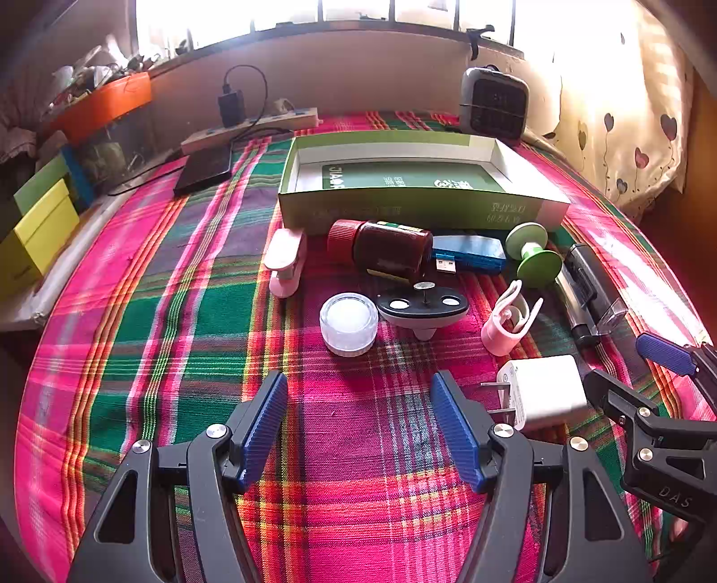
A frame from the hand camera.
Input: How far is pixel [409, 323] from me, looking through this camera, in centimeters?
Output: About 12.3 centimeters from the camera.
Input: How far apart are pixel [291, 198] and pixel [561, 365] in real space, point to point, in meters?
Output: I get 0.178 meters.
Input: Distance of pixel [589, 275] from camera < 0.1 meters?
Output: no
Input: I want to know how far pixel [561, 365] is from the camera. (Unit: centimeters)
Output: Pixel [561, 365] sits about 10.2 centimeters away.
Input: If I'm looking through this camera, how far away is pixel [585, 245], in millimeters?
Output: 155 millimeters or so.
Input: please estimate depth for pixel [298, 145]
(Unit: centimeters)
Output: Around 25.7 centimeters.
